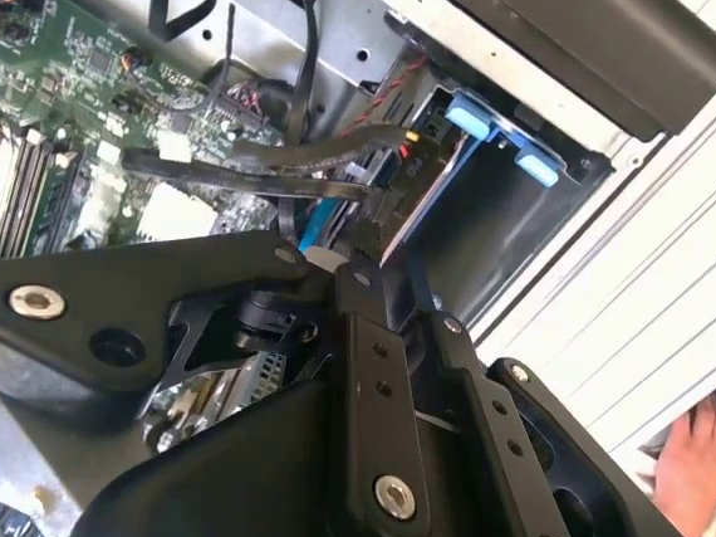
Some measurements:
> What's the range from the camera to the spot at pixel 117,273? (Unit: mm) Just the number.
81
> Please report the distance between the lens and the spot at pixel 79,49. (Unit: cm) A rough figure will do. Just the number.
31
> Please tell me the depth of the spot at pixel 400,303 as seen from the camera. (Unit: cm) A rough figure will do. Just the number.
13
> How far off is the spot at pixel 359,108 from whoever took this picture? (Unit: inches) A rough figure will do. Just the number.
13
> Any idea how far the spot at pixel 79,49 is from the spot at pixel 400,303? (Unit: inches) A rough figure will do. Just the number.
11
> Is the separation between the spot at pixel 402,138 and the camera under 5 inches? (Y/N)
N
